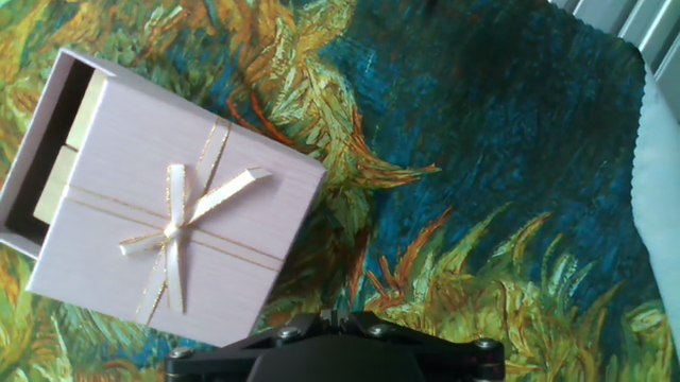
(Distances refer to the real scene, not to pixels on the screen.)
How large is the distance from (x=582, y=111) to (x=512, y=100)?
53 millimetres

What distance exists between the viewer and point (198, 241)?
0.327 metres

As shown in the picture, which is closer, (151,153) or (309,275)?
(151,153)

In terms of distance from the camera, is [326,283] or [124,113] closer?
[124,113]

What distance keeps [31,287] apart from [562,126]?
0.393 metres

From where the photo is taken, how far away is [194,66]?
391 mm

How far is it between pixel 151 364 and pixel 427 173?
0.287 meters

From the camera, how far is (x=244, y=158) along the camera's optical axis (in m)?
0.320

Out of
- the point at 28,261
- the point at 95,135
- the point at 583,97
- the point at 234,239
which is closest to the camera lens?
the point at 95,135

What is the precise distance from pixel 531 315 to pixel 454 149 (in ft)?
0.489

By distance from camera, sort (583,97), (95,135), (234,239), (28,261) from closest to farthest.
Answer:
(95,135)
(234,239)
(583,97)
(28,261)

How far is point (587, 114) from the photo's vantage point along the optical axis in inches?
14.60

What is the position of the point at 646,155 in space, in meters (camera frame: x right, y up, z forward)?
(0.229, 0.024, 0.365)

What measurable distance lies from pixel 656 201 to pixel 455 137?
156 millimetres

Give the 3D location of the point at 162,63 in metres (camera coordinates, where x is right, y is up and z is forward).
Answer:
(-0.148, 0.101, 0.393)

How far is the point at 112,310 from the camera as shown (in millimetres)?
325

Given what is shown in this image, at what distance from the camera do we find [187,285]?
1.091ft

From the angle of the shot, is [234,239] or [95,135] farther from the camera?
[234,239]

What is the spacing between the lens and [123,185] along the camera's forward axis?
1.013ft

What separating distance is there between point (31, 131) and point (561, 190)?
0.394 meters

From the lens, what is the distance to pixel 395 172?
387 millimetres

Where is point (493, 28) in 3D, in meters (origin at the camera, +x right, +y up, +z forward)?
(0.115, 0.122, 0.370)

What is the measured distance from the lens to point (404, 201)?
0.389m
